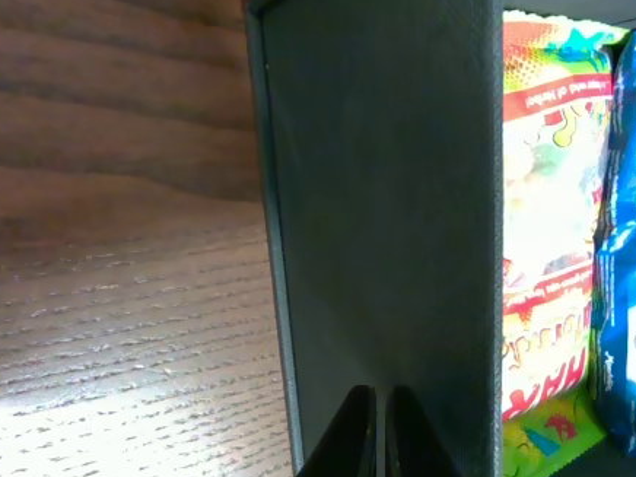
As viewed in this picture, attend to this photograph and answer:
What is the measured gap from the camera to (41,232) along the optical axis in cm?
11.2

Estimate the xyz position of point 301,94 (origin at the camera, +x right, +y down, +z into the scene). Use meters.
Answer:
(-0.004, -0.033, 0.111)

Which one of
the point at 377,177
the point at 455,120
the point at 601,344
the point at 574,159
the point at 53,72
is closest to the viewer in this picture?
the point at 455,120

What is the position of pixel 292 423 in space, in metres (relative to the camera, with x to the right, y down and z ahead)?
(-0.008, 0.058, 0.149)

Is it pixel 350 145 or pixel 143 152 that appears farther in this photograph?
pixel 143 152

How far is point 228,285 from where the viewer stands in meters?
0.134

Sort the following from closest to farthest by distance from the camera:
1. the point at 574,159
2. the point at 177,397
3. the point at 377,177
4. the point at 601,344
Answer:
1. the point at 377,177
2. the point at 177,397
3. the point at 574,159
4. the point at 601,344

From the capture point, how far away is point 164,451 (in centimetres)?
13.3

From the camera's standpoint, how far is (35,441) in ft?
0.389

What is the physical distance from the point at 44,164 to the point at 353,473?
0.093 m

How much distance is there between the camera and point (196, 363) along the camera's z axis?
0.133 meters

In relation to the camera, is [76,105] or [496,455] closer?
[496,455]

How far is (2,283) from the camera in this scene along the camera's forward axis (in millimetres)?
111

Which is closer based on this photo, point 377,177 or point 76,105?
point 377,177

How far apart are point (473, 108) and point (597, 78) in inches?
4.94

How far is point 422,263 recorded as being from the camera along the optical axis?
80mm

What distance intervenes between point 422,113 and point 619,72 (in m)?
0.139

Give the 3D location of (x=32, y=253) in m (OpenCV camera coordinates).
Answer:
(-0.062, 0.003, 0.112)

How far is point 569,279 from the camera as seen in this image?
0.173 m

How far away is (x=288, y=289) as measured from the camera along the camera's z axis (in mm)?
138

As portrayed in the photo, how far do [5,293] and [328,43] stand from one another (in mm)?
88

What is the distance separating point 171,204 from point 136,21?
43 millimetres

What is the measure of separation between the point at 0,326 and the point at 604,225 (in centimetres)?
19.8
